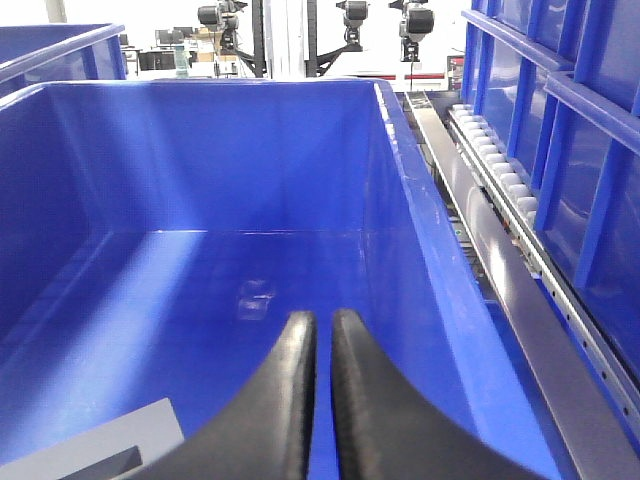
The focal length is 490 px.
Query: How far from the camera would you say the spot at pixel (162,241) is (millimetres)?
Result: 559 millimetres
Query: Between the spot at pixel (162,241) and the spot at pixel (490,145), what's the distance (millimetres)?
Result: 534 millimetres
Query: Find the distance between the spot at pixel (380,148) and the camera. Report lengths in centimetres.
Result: 41.5 centimetres
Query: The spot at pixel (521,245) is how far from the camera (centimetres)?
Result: 59.2 centimetres
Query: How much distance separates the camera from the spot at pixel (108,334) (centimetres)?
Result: 42.5 centimetres
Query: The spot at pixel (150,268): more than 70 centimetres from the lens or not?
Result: no
